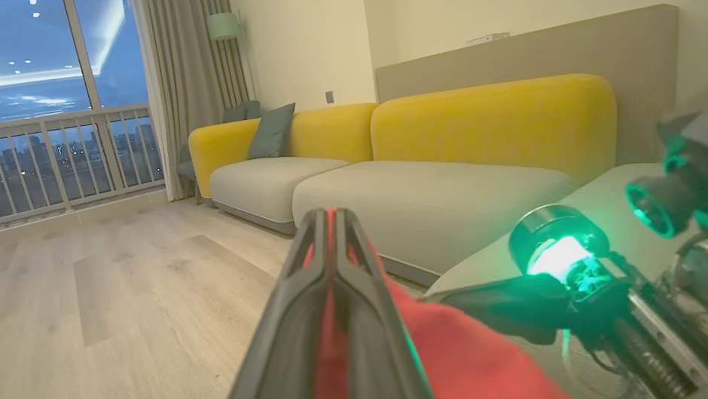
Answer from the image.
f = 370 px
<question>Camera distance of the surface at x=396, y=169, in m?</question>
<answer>I'd estimate 1.713 metres.</answer>
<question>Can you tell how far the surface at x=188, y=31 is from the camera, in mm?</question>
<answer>Looks like 3568 millimetres.</answer>
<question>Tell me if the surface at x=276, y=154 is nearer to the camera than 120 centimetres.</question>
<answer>No.</answer>
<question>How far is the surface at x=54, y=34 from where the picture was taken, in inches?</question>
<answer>128.3 inches or so.</answer>
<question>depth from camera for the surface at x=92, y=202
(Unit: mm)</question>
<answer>Approximately 3554 millimetres.</answer>
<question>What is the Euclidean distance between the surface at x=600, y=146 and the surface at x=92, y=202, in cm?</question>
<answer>It comes to 417.8 centimetres.</answer>
